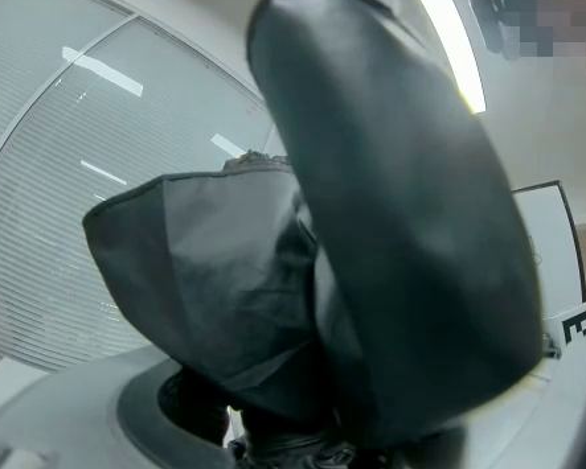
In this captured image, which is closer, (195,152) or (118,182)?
(118,182)

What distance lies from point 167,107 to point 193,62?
1.312ft

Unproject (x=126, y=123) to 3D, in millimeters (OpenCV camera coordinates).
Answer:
(-719, -477, 649)

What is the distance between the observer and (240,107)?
1.09 meters

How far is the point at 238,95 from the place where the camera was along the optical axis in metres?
1.09

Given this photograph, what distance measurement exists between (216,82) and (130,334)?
135.7 centimetres

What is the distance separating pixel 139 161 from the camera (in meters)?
0.69

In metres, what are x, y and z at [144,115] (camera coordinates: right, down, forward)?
(-0.672, -0.537, 0.706)

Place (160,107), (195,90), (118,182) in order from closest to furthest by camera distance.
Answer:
(118,182), (160,107), (195,90)

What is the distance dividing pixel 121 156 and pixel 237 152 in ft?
1.90

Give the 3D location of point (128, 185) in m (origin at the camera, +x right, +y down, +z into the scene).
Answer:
(-0.654, -0.195, 0.659)

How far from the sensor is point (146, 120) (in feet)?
2.33

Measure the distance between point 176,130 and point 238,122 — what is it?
387 millimetres

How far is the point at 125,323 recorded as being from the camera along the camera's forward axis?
23.27 inches

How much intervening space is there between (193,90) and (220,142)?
338 mm

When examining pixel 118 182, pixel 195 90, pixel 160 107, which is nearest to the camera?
pixel 118 182

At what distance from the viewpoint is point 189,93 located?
864 mm

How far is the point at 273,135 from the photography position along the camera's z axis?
1258mm

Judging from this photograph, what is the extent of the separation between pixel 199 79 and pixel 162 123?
0.39 meters

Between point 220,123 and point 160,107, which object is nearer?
point 160,107

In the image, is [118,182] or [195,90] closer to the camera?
[118,182]

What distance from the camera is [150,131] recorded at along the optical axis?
28.50 inches

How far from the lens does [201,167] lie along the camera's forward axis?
0.89m
